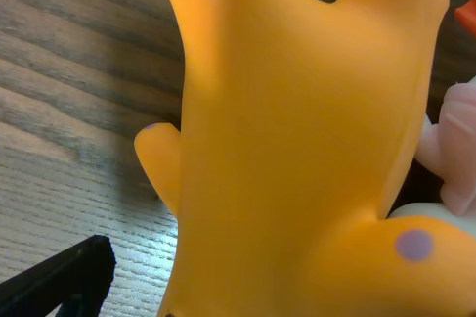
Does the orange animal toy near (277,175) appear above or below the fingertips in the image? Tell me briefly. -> The orange animal toy near (277,175) appears above the fingertips in the image.
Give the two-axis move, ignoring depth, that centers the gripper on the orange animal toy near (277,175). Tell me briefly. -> Shift 0.5 cm to the right and 3.3 cm up.
